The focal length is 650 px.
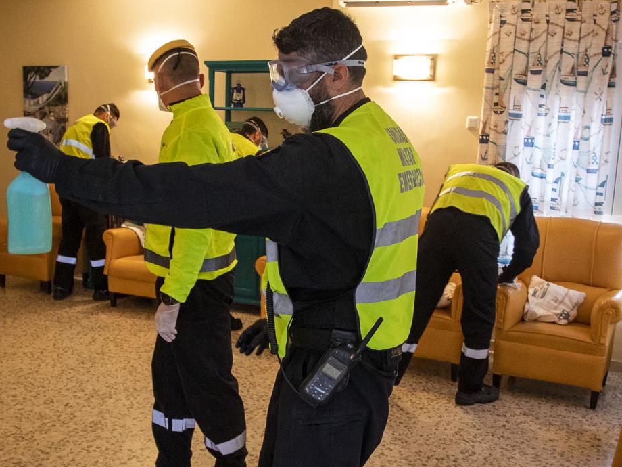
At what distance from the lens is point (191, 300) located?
2.23 metres

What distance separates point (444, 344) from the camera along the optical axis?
160 inches

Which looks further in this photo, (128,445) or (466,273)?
(466,273)

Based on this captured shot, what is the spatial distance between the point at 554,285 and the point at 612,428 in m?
0.93

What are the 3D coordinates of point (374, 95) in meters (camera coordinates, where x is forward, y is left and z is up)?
(5.01, -0.49, 1.06)

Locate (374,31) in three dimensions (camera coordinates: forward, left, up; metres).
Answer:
(4.91, -0.48, 1.52)

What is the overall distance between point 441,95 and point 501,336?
6.19 ft

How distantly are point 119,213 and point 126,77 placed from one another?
207 inches

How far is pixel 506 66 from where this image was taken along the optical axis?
4.49 metres

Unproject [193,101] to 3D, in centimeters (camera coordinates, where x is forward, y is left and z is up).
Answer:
(229, 42, 47)

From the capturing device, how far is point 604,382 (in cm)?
413

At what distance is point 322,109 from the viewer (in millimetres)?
1547

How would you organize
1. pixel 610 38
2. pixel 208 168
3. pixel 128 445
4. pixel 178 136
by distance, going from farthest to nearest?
pixel 610 38 > pixel 128 445 > pixel 178 136 > pixel 208 168

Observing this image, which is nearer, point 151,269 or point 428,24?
point 151,269

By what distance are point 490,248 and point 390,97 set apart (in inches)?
72.2

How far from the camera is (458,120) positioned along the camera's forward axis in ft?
15.9

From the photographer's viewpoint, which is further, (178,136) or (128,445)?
(128,445)

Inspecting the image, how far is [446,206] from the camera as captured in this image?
358 cm

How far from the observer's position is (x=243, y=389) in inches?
147

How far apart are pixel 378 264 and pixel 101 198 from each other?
0.60 meters

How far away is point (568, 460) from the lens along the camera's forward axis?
311 cm

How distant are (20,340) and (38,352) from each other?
0.31 m

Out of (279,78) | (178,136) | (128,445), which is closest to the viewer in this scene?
(279,78)
